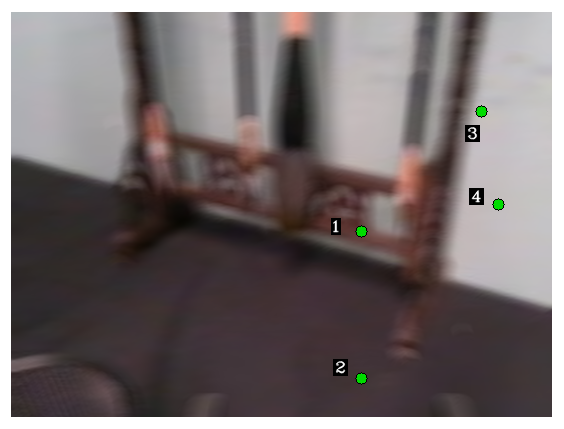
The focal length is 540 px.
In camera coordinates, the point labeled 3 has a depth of 0.36 metres.
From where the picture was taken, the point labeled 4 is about 0.39 metres away.
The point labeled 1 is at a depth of 0.39 metres.
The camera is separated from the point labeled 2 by 0.35 metres.
